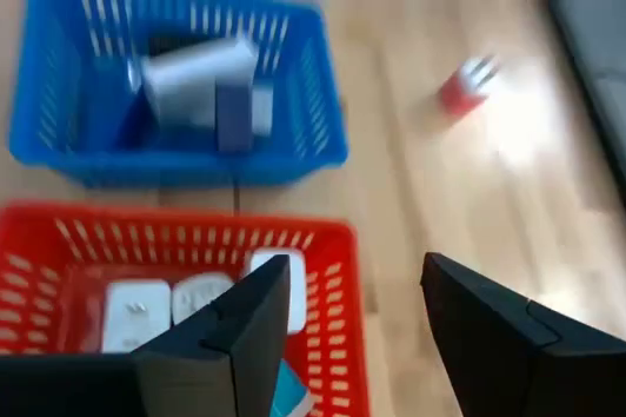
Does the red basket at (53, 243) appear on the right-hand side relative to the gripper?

No

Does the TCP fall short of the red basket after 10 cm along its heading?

No

